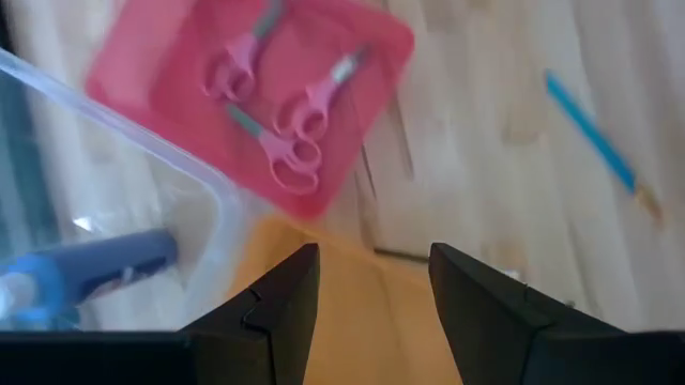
How much should the hand move up or down, in its own frame, to line up with the blue bottle at <96, 262>? Answer in millimetres. Format: JSON Positive means up. Answer: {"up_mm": -88}
need to line the fingers up with the blue bottle at <96, 262>, which way, left or right? Format: JSON Answer: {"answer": "left"}
How far ahead of the fingertips, along the gripper's axis, is the blue bottle at <96, 262>? Answer in millimetres. Format: JSON Answer: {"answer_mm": 143}
